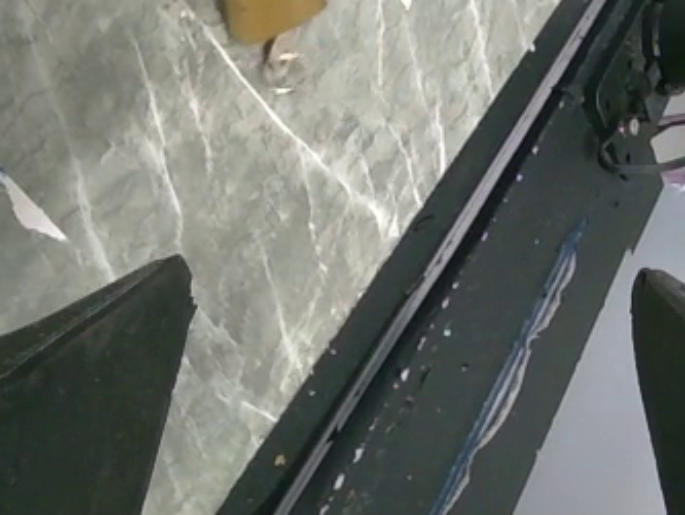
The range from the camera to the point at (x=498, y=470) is 39.4 centimetres.
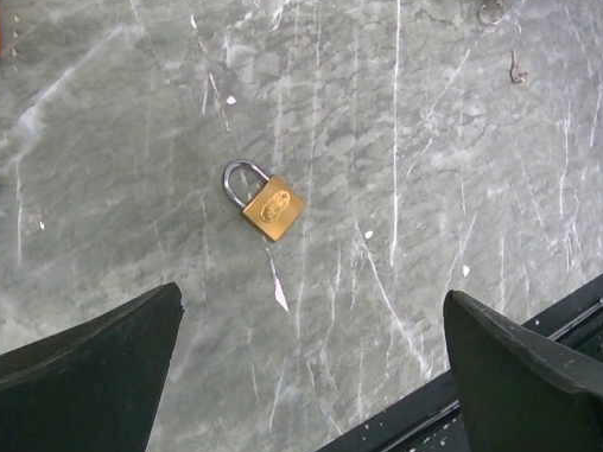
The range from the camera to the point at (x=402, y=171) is 38.6 centimetres.
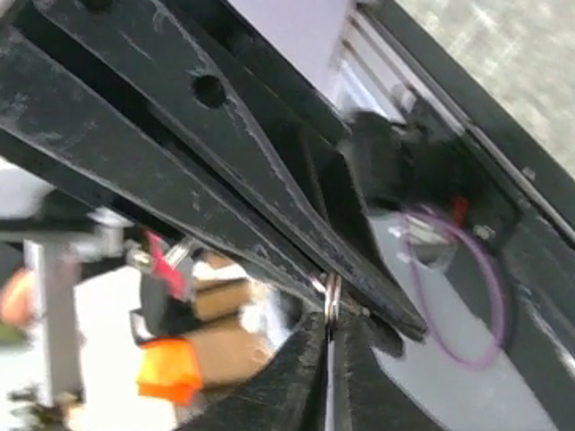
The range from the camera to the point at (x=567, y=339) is 46.8 centimetres.
